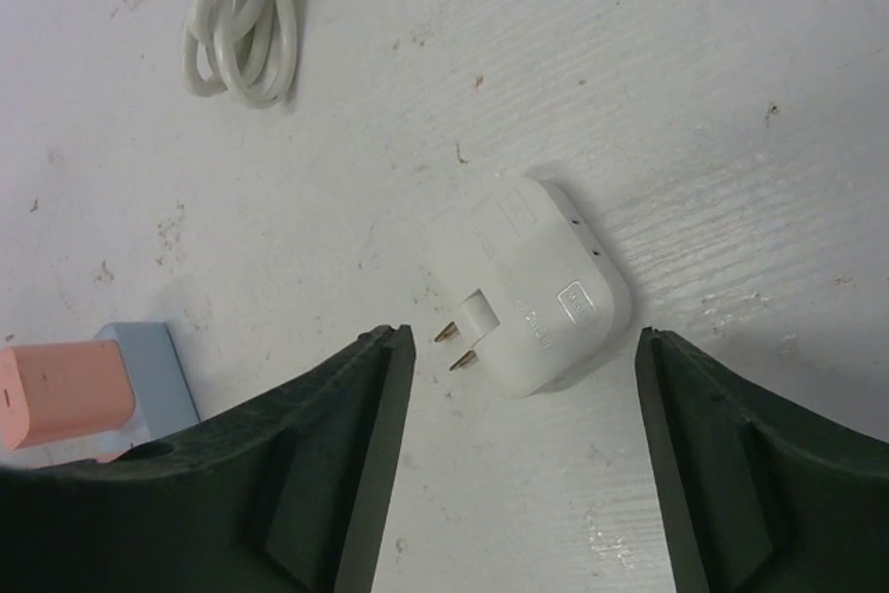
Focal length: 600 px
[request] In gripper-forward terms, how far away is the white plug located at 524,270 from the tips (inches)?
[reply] Approx. 1.7 inches
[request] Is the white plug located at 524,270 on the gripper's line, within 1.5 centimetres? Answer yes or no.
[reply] No
